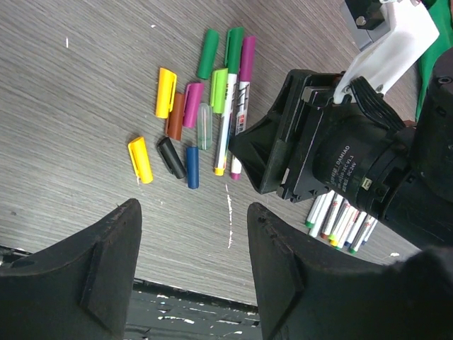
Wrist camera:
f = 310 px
Does the yellow pen cap at pixel [136, 146] sit on the left-hand side of the gripper in this picture? (Y/N)
Answer: Y
Is the green cap at pixel [236, 32] sitting left or right of the fingertips?
Answer: Aligning the TCP with the green cap at pixel [236, 32] requires a shift to the right.
At what distance from the camera does the yellow pen cap at pixel [136, 146] appear?
Answer: From the viewpoint of this photo, the yellow pen cap at pixel [136, 146] is 263 mm away.
What is the projected distance from the fingertips to the green cap at pixel [236, 32] along the approach direction?
Answer: Only counting the approach direction, the green cap at pixel [236, 32] is forward of the fingertip plane by 193 mm.
